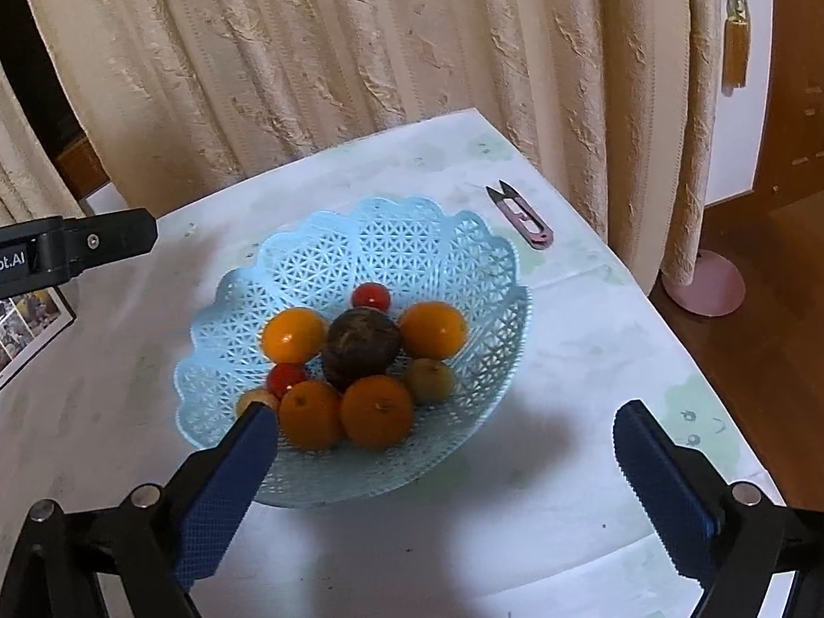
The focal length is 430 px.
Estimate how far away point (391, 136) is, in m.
0.49
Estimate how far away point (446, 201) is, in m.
0.38
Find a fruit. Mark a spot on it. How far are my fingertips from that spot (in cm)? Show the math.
Where the fingertips would meet: pixel (445, 406), depth ≈ 12.9 cm
Fruit: pixel (294, 335), depth ≈ 25.8 cm
Forward = object depth - fingertip depth = 25.8 - 12.9 = 12.9 cm
Right of the fingertips ≈ -9.4 cm
Down from the fingertips ≈ -0.7 cm
Distance = sqrt(forward^2 + right^2 + down^2) = sqrt(12.9^2 + (-9.4)^2 + (-0.7)^2) = 16.0 cm
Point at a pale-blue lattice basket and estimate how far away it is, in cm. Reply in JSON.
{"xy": [425, 254], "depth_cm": 29.2}
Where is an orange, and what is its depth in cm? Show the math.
Location: (375, 410)
Edge pixels: (369, 377), (385, 447)
Apparent size = sqrt((385 - 369)^2 + (447 - 377)^2) = 72 px
Physical size ≈ 3.7 cm
Distance = focal length * physical size / apparent size = 430 * 3.7 / 72 = 22.1 cm
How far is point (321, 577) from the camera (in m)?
0.17
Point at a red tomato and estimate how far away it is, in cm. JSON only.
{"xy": [371, 294], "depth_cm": 28.1}
